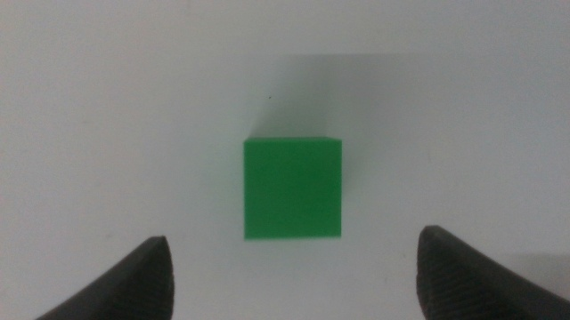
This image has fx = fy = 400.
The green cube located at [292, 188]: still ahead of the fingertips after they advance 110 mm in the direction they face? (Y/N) N
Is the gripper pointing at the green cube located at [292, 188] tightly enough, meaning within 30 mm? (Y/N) Y
